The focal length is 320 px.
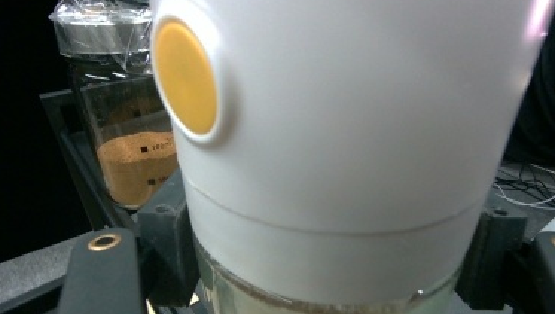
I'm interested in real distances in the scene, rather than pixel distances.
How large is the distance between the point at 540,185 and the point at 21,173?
7.608 feet

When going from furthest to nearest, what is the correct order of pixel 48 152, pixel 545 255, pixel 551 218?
1. pixel 551 218
2. pixel 48 152
3. pixel 545 255

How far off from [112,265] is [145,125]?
120 millimetres

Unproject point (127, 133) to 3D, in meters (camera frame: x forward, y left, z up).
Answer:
(0.172, 0.079, 0.013)

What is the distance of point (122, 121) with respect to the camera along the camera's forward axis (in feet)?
0.553

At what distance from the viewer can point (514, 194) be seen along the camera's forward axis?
5.425ft

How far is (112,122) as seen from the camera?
16.9 cm

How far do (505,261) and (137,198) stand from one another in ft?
0.575

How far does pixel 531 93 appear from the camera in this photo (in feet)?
5.482

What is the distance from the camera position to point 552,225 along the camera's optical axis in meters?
1.454

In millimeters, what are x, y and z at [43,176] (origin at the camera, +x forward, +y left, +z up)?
(1079, 771, -64)

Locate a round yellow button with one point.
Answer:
(185, 76)

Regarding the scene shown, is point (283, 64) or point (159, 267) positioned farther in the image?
point (159, 267)

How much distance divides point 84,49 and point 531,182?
2.155m

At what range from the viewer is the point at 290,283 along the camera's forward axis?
0.061 metres

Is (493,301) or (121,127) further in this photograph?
(121,127)

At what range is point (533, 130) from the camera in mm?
1730

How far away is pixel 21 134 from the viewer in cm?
99.8
